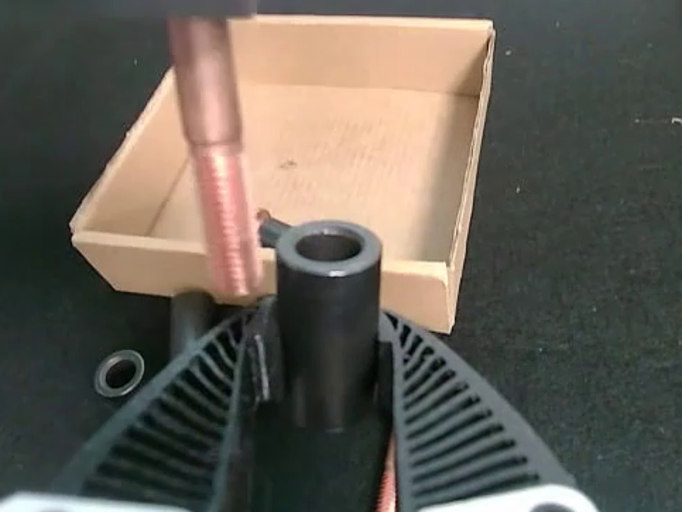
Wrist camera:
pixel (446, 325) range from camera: 25.3 centimeters
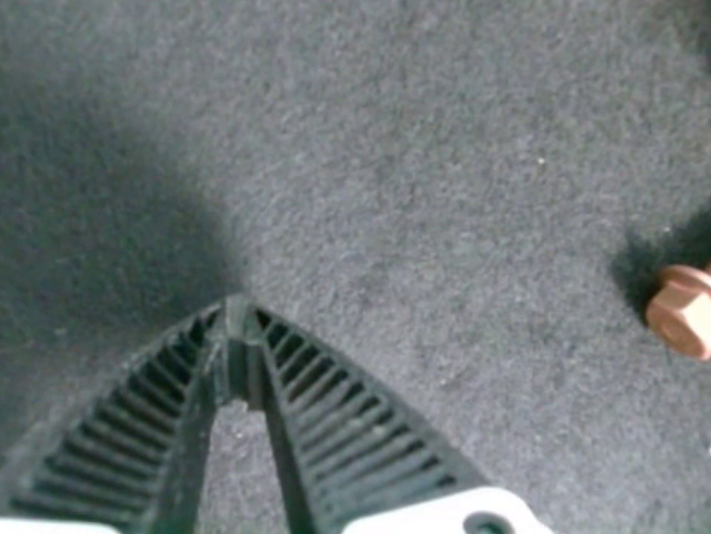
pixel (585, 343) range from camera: 13.9 centimeters
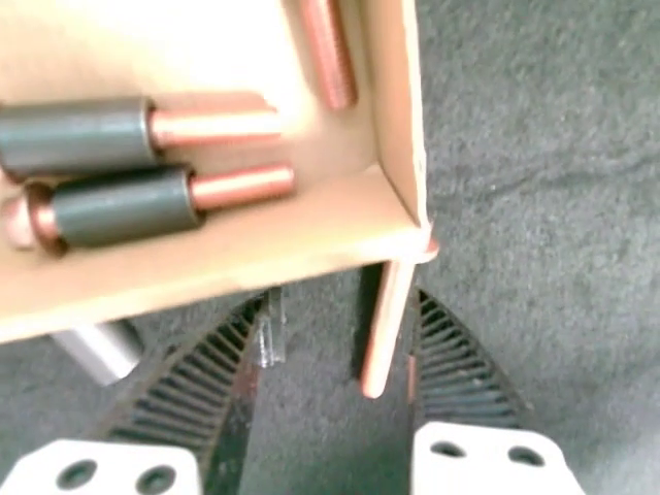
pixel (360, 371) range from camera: 16.4 centimeters
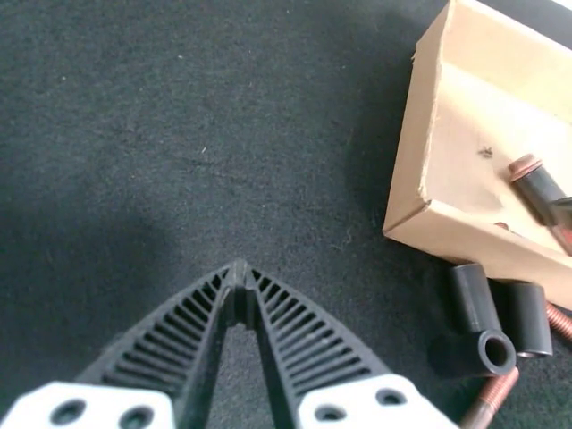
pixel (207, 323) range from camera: 10.0 centimeters
